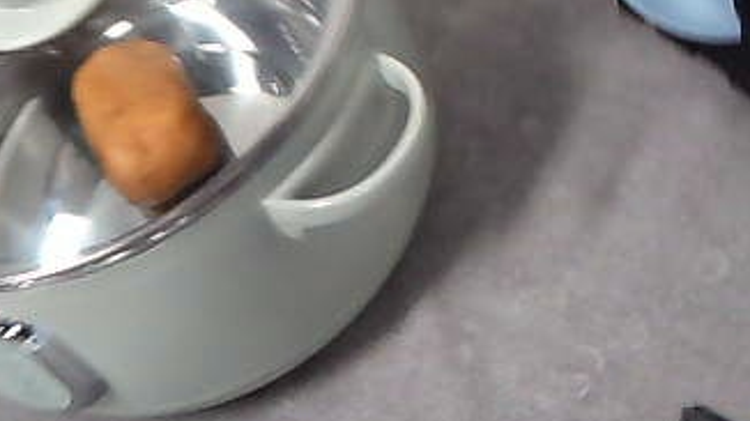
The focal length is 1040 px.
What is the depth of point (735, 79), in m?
0.460
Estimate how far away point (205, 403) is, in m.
0.424
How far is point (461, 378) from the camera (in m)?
0.426
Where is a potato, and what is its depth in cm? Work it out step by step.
Location: (155, 141)
Edges: (94, 148), (192, 91)
Size in the image = √((192 − 94)² + (148 − 91)²) = 113 px
Real size ≈ 4.8 cm
Depth = focal length × real size / size in the image = 1040 × 4.8 / 113 = 44.2 cm
